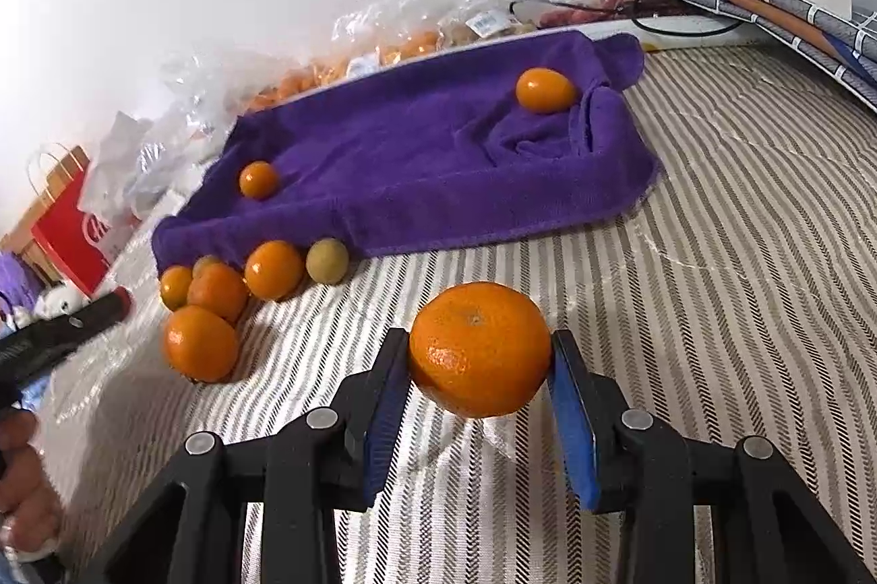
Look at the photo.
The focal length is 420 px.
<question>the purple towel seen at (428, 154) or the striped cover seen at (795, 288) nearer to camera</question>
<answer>striped cover</answer>
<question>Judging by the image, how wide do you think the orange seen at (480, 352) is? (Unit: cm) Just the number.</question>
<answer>3.7</answer>
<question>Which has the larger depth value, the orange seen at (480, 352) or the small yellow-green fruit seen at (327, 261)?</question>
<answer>small yellow-green fruit</answer>
